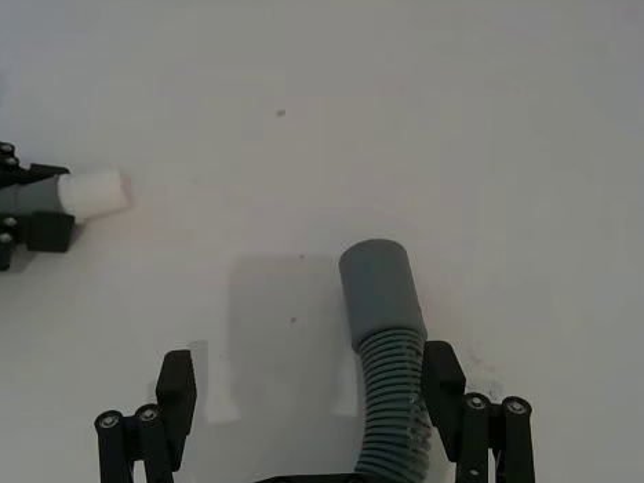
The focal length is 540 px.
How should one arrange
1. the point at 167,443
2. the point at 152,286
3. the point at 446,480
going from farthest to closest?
1. the point at 152,286
2. the point at 446,480
3. the point at 167,443

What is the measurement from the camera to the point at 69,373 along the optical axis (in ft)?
0.716

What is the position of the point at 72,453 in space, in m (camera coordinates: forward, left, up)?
(0.200, 0.096, -0.081)

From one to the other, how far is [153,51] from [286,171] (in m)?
0.123

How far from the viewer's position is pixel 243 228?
0.253 metres

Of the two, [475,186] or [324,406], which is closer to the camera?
[324,406]

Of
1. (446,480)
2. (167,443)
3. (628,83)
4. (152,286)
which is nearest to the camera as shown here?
(167,443)

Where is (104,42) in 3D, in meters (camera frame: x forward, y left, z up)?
(0.323, 0.133, 0.122)

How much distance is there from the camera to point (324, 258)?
9.61 inches

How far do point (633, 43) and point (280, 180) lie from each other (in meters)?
0.211

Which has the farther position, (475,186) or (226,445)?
(475,186)

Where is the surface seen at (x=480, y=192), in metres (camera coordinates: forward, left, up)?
(0.261, -0.075, 0.023)

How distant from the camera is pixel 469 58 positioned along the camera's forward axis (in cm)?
30.5

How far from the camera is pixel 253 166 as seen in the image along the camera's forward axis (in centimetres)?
27.2

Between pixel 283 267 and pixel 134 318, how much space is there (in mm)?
69

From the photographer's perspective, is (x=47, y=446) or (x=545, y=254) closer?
(x=47, y=446)

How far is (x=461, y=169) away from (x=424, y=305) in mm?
75

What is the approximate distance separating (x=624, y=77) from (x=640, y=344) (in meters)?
0.150

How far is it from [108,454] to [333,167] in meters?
0.176

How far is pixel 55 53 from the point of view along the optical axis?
1.050 ft

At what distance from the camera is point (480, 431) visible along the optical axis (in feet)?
0.462

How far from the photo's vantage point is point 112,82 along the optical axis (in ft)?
1.003

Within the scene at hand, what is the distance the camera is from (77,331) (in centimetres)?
22.8
